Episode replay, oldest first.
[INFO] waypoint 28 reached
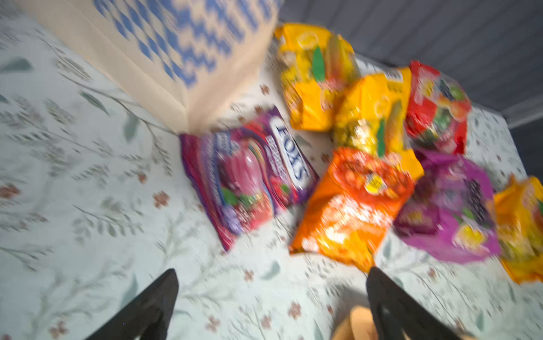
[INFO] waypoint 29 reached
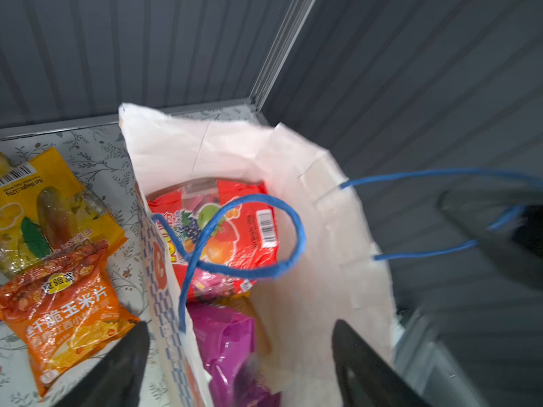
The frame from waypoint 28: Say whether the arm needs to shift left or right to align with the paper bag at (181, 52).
left
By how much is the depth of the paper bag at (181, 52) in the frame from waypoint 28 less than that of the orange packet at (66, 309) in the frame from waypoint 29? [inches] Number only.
6.2
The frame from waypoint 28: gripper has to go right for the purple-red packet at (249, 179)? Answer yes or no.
no
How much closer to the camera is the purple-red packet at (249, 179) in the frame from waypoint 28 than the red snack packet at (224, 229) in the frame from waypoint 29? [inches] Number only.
2.9
